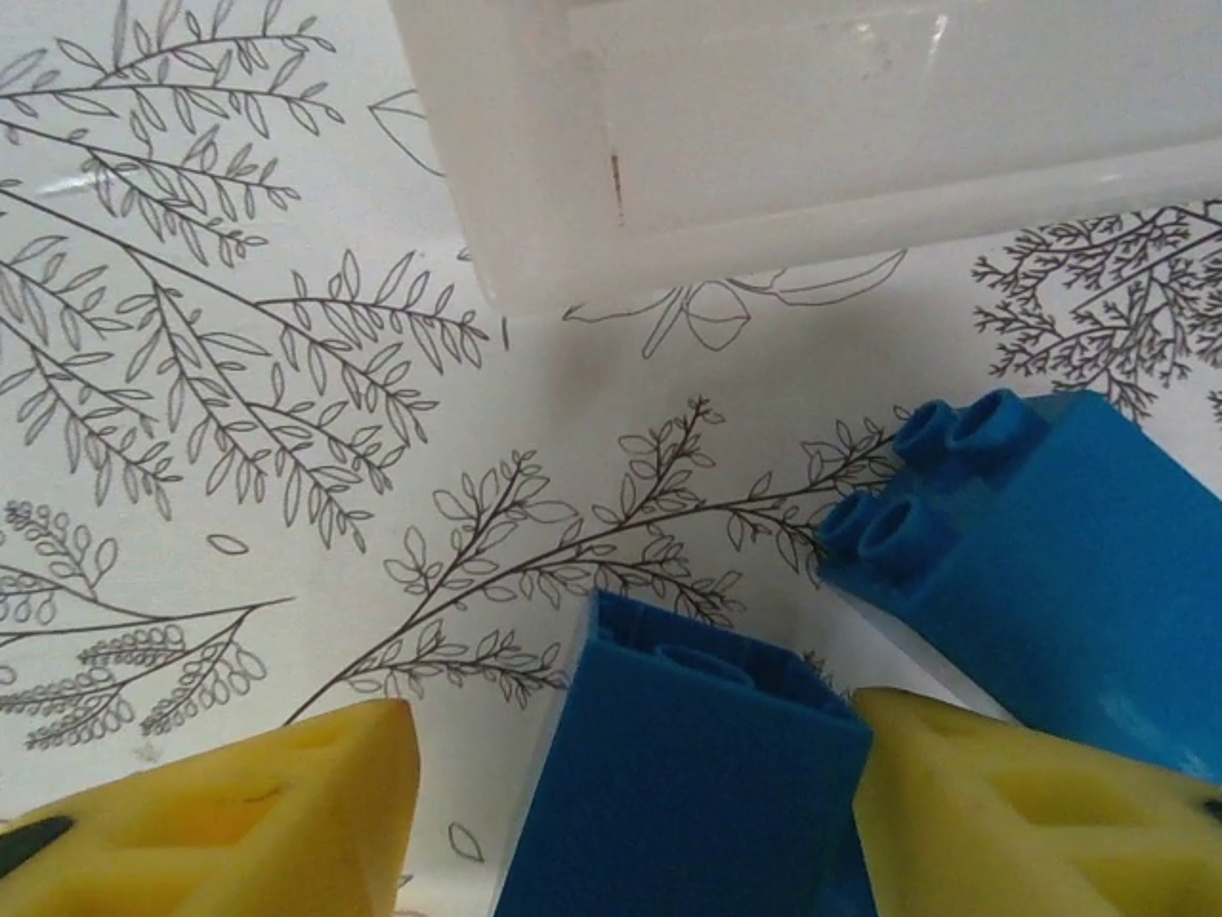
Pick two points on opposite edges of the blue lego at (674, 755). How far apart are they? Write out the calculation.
Real span ≈ 3.3 cm
Edges: (547, 755), (865, 755)
Apparent span = 865 - 547 = 318 px
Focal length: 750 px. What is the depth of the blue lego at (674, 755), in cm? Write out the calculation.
Distance from the camera = focal length × real span / apparent span = 750 × 3.3 / 318 = 7.8 cm
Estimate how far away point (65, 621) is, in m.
0.10
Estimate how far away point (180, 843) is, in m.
0.07
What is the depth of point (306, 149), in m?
0.11
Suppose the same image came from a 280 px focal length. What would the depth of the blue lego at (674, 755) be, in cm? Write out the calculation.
Distance from the camera = focal length × real span / apparent span = 280 × 3.3 / 318 = 2.9 cm
